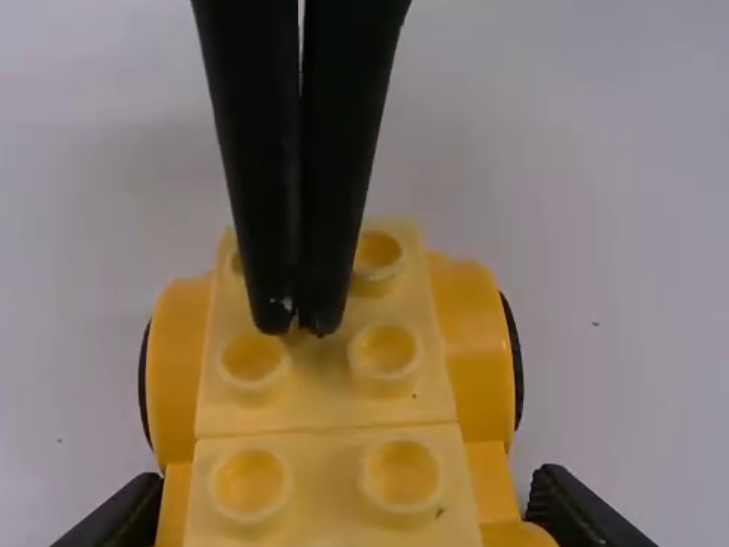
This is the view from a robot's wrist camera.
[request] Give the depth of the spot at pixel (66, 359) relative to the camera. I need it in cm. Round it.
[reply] The camera is 12 centimetres from the spot at pixel (66, 359).
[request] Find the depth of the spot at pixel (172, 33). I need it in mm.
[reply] 216 millimetres or so.
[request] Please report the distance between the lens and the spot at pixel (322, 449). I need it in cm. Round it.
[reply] Approximately 7 centimetres.
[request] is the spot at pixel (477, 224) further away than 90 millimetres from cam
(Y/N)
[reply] Y
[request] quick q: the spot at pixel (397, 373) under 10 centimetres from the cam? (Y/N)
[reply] Y
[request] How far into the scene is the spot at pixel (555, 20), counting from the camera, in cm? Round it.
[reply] About 22 centimetres.
